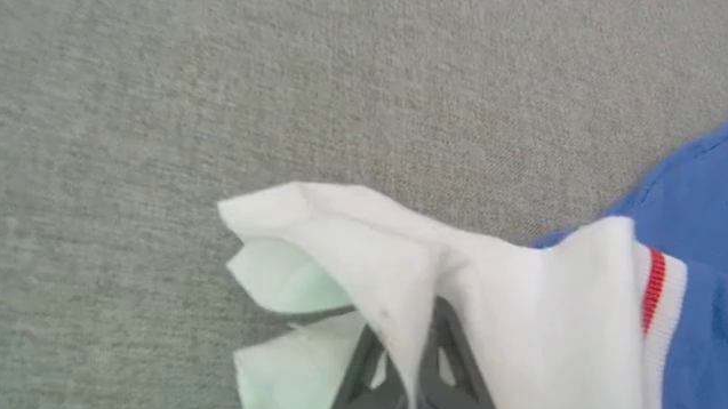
Operator: what depth is pixel (174, 106) at
Robot: 12.8 cm
Operator: how far behind pixel (298, 168), depth-wise, is pixel (463, 54)?
Robot: 3.5 cm
Operator: Depth reading at pixel (535, 86)?
Robot: 17.7 cm
Operator: I want the one farther from the camera, pixel (702, 190) or pixel (289, 103).
Robot: pixel (702, 190)
Operator: Pixel (25, 41) — depth?
Robot: 12.1 cm
